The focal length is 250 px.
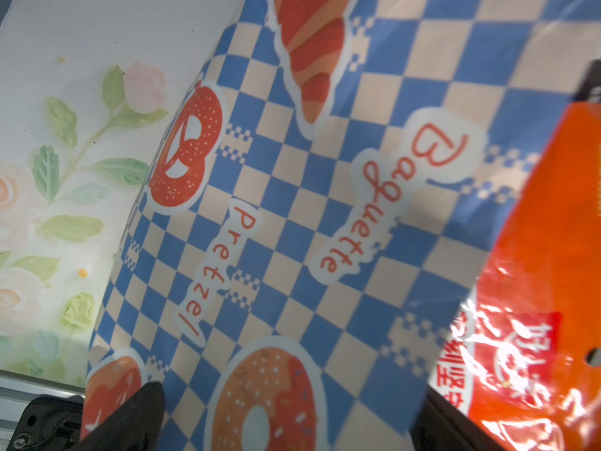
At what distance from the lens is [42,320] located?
0.229 meters

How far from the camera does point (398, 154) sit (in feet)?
0.220

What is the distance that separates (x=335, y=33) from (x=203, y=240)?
0.076m

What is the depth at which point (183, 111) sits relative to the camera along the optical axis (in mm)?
109

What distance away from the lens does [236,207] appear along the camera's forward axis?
0.296 feet

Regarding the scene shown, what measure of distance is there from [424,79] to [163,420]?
125 millimetres

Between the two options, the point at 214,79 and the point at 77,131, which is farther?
the point at 77,131

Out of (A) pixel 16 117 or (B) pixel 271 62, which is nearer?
(B) pixel 271 62

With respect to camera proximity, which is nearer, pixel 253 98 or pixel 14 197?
pixel 253 98

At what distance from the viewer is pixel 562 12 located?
57 mm

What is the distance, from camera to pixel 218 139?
9.7 cm

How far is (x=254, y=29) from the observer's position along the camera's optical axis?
0.095 meters

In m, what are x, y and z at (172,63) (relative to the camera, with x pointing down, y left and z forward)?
(-0.156, 0.133, 0.262)

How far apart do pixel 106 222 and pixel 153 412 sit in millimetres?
231

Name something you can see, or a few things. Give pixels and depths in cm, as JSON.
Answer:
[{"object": "blue-checkered paper bag", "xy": [322, 215], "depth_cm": 7.7}]

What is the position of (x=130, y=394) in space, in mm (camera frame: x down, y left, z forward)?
(59, 64, 87)

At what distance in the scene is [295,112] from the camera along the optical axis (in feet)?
0.277

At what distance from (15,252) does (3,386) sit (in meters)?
0.126
